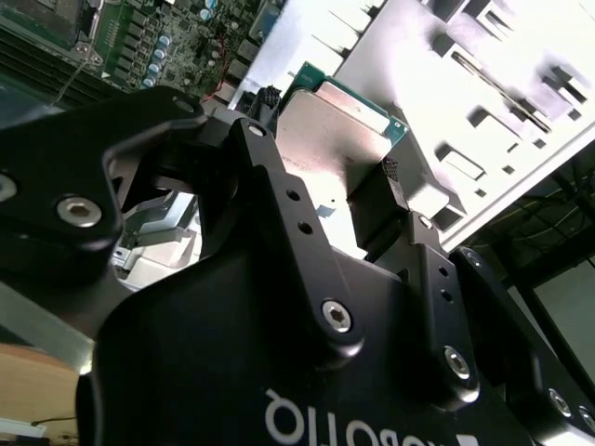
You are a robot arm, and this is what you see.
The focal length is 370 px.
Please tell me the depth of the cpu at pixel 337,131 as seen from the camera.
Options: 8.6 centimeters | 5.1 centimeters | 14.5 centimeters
14.5 centimeters
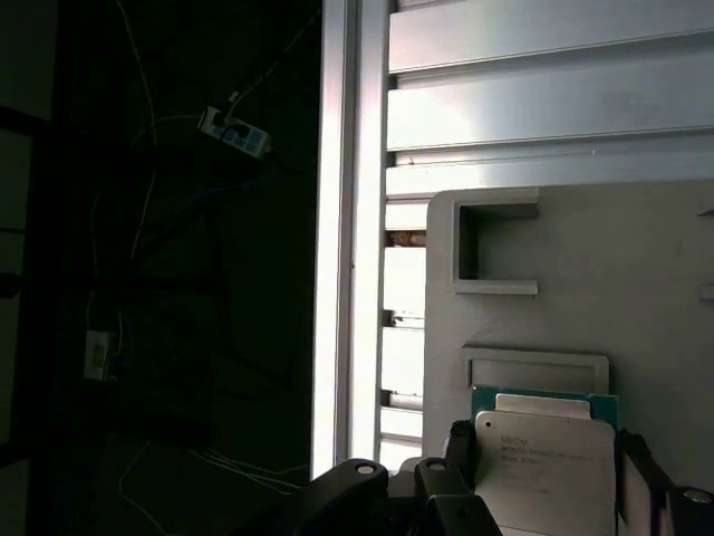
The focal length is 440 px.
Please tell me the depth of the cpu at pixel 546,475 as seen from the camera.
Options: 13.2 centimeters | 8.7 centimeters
13.2 centimeters
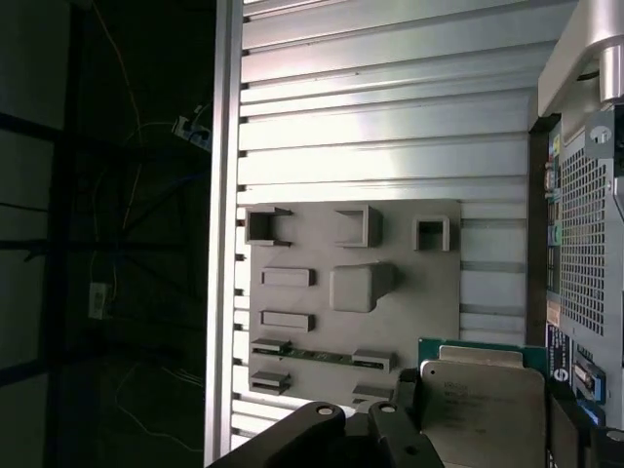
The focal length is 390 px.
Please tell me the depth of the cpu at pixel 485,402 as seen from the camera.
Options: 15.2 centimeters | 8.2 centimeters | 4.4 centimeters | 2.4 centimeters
15.2 centimeters
